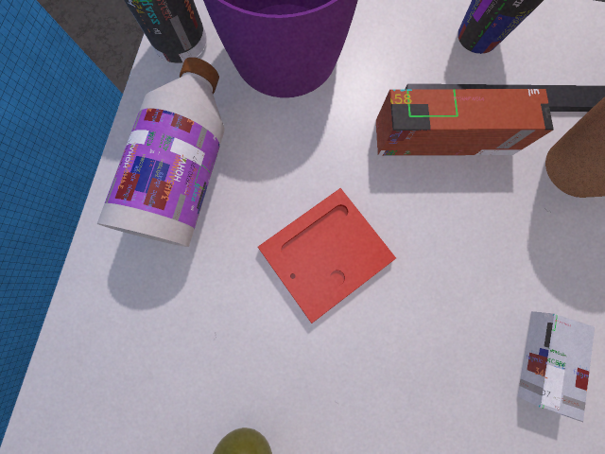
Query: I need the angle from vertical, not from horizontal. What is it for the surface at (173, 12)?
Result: 0°.
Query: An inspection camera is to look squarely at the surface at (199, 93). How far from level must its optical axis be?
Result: 41°.
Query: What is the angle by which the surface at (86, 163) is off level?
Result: 90°.
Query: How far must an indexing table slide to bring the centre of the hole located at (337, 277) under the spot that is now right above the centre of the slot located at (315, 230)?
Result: 43 mm.
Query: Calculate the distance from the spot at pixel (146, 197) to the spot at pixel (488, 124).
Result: 260 mm.
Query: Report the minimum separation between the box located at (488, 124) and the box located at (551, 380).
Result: 140 mm.
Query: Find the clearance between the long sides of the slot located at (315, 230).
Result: 12 mm.
